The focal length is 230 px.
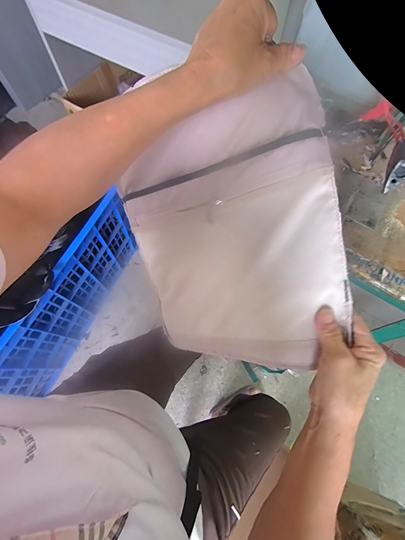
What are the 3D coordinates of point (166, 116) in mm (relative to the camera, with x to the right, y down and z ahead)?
(-31, -135, 205)

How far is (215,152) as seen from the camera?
10.65 inches

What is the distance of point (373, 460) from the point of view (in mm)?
880

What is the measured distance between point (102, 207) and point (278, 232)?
68.3cm

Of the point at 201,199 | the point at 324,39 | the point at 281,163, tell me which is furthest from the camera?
the point at 324,39

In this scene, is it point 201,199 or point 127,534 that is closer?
point 127,534

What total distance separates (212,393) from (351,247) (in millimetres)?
823

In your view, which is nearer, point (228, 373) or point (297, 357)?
point (297, 357)

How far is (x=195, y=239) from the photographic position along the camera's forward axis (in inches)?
12.80

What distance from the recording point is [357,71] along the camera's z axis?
45.7 centimetres

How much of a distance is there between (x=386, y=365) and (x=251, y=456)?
911 millimetres

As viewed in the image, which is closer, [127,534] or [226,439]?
[127,534]

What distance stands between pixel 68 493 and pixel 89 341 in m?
0.942

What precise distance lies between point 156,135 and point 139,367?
50.3 centimetres

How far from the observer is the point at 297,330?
26.7 centimetres

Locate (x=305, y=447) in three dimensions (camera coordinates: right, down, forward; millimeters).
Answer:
(106, 184, 242)

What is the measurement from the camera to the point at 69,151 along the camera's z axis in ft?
0.640

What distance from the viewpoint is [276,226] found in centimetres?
27.9

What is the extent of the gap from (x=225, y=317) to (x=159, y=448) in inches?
8.85

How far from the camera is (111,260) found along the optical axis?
1.028 meters

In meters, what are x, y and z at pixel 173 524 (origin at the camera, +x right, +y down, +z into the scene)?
(-0.028, 0.252, 0.231)

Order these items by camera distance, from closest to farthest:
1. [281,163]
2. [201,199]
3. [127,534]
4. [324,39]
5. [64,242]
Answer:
[127,534] → [281,163] → [201,199] → [324,39] → [64,242]

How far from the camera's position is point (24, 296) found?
62.0 cm
